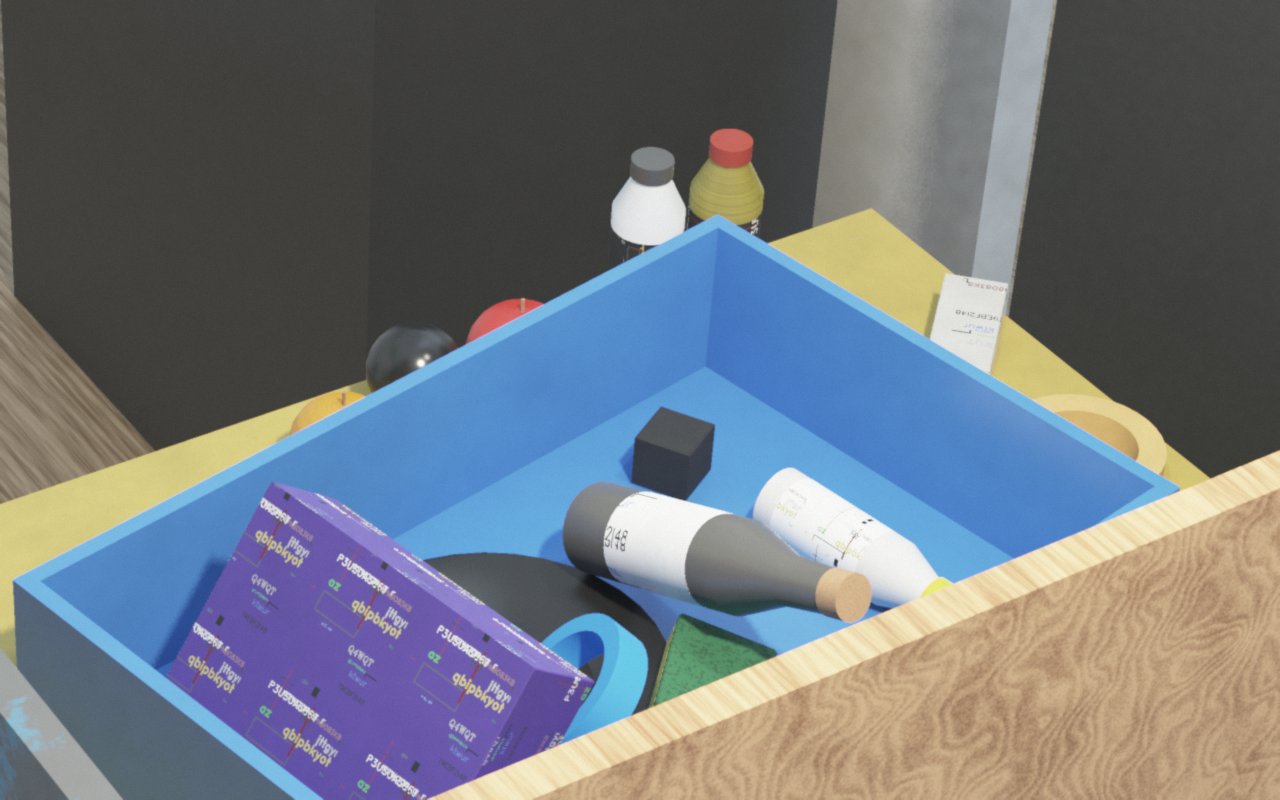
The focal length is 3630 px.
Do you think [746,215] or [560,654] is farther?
[746,215]

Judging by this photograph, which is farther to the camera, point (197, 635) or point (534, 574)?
point (534, 574)

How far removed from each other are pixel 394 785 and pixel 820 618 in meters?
0.39

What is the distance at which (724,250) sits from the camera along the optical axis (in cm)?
247.7

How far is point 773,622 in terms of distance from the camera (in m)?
2.32

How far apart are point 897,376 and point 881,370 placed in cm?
1.4

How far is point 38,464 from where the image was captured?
3.85m

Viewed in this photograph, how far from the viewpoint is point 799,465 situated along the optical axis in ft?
8.06

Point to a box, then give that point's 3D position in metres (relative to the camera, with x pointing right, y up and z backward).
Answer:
(367, 661), at (-0.155, -0.149, -2.068)

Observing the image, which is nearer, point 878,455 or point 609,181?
point 878,455

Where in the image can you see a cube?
(673,453)

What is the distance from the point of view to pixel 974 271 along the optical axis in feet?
11.86

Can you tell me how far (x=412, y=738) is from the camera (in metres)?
2.04

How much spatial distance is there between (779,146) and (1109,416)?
111.4 cm

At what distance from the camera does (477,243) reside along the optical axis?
338.5 centimetres

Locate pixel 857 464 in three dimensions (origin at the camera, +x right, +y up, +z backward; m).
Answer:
(0.147, -0.044, -2.461)

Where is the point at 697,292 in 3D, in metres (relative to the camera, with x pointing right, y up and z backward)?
(0.039, 0.074, -2.490)

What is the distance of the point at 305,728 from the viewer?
2081 millimetres

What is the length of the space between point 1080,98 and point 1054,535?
512 millimetres
